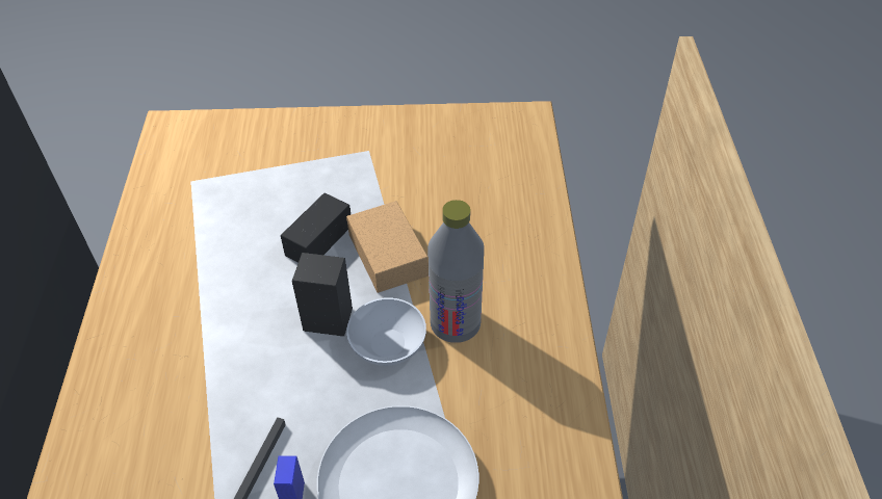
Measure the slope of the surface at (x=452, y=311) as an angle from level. 90 deg
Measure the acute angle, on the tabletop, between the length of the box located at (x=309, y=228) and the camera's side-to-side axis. 57 deg
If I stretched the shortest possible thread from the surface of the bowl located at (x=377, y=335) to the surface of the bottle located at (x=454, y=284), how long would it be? 1 cm
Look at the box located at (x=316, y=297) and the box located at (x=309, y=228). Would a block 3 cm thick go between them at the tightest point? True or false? True
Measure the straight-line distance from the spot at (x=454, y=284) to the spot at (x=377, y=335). 15 cm
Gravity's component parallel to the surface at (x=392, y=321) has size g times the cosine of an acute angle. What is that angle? 57 deg
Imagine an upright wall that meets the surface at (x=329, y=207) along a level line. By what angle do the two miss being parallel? 90 deg
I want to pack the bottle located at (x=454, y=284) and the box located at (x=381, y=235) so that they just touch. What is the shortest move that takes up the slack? 5 cm
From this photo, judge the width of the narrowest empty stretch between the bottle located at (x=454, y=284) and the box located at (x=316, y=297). 10 cm
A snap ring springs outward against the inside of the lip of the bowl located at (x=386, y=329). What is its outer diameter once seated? 9 cm
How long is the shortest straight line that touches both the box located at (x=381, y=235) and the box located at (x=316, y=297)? 4 cm
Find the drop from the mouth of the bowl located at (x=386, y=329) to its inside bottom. 3 cm
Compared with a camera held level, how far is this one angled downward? 49 deg
